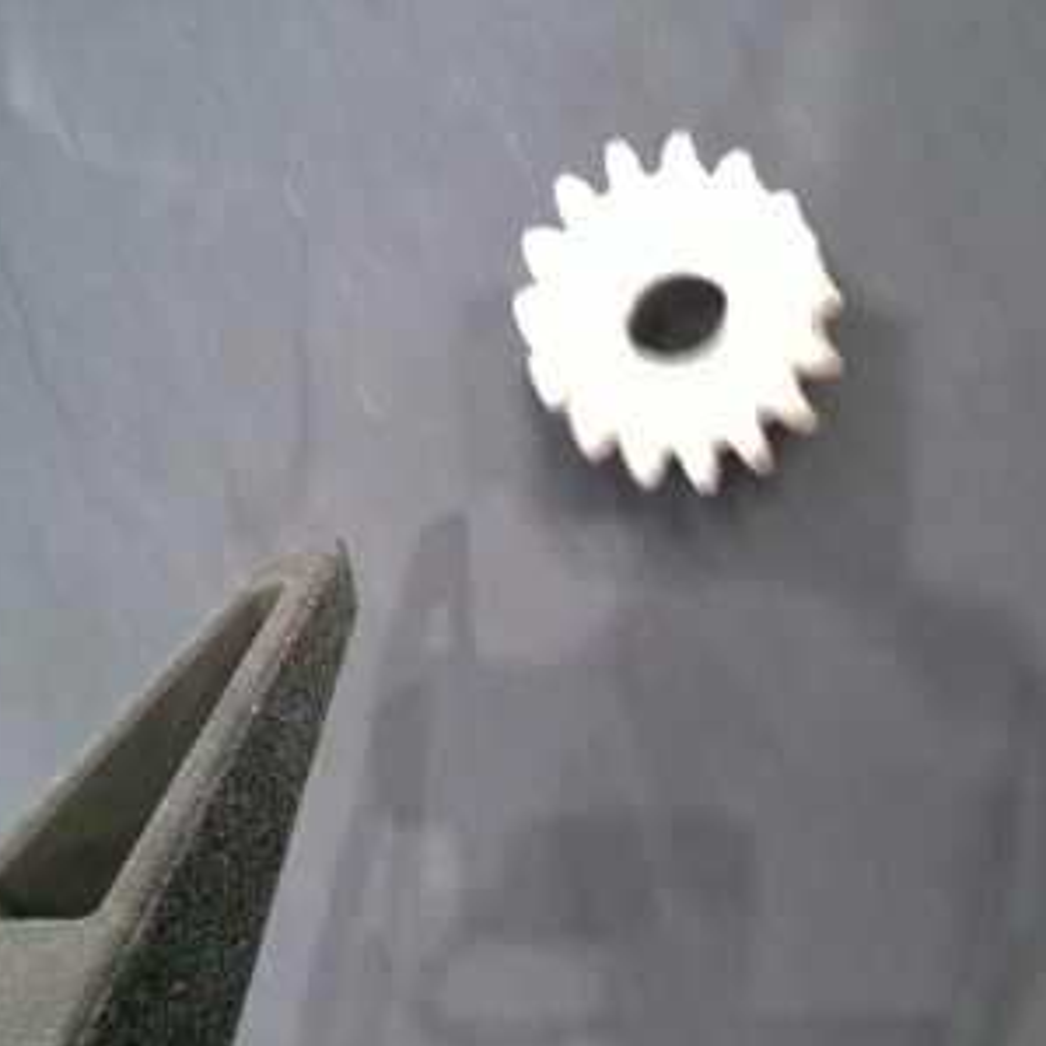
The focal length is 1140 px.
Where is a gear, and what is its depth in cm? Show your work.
Location: (708, 365)
Edges: (606, 152), (736, 454)
Span in the image = √((736 − 606)² + (454 − 152)²) = 329 px
Actual span ≈ 4.6 cm
Distance = focal length × actual span / span in the image = 1140 × 4.6 / 329 = 15.9 cm
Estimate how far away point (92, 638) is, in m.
0.19
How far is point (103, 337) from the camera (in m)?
0.18
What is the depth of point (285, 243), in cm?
17.4
